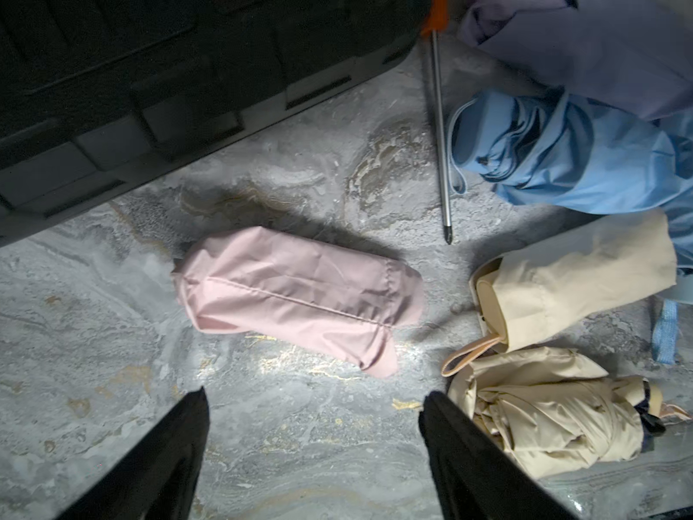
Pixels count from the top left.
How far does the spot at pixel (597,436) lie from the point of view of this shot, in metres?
0.27 metres
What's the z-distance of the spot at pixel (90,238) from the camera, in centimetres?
18 centimetres
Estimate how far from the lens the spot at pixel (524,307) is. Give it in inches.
9 inches
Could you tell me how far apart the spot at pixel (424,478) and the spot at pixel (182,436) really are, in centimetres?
28 centimetres
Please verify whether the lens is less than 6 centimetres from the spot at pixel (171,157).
no
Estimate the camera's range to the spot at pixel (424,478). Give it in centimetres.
29 centimetres
